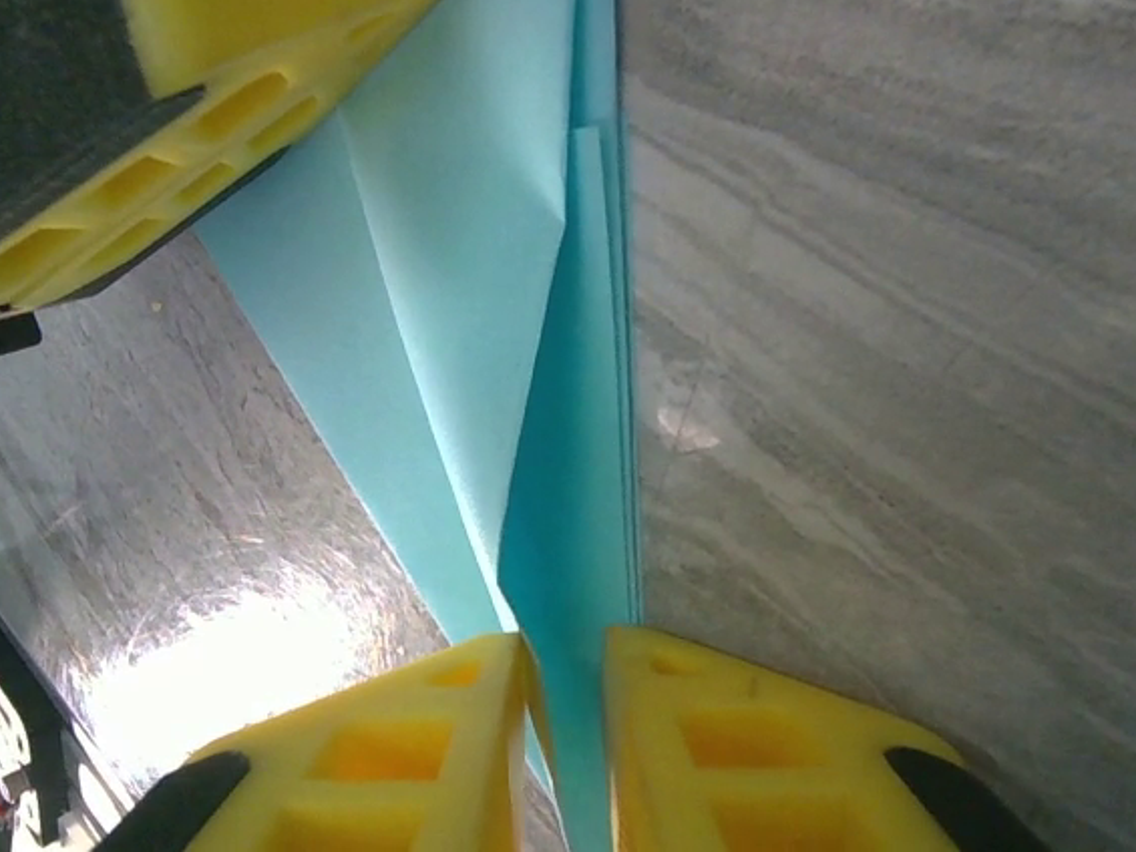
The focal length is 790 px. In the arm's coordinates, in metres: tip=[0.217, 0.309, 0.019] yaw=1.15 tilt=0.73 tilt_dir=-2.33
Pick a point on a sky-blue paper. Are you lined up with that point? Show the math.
Sky-blue paper: at (425, 264)
Going straight down, the gripper lands at: (580, 659)
Offset right in the picture ~ -0.022 m
Offset up in the picture ~ 0.046 m
Picture right, in the arm's axes = (cos(yaw), sin(yaw)) = (cos(1.15), sin(1.15)) = (0.408, 0.913)
Picture up, in the arm's axes = (-sin(yaw), cos(yaw)) = (-0.913, 0.408)
Move = offset right * picture right + offset up * picture up = -0.022 * (0.408, 0.913) + 0.046 * (-0.913, 0.408) = (-0.051, -0.001) m
Target = tip + move = (0.217, 0.309) + (-0.051, -0.001) = (0.166, 0.308) m
Length of the move = sqrt((-0.051)**2 + (-0.001)**2) = 0.051 m
Lined up (within 0.02 m)? 0.051 >= 0.02, so no
